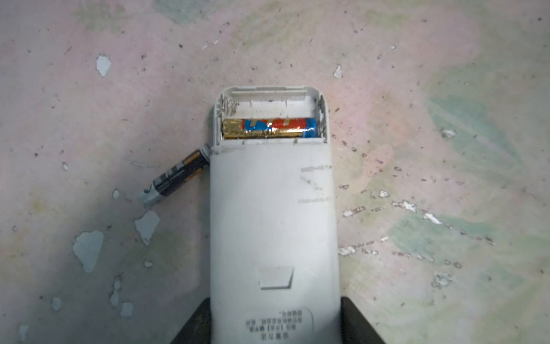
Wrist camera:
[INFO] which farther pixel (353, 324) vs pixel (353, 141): pixel (353, 141)
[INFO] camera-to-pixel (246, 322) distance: 8 cm
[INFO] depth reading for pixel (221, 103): 10 cm
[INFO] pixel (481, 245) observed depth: 10 cm
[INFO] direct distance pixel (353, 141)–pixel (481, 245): 8 cm
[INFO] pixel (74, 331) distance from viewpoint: 11 cm
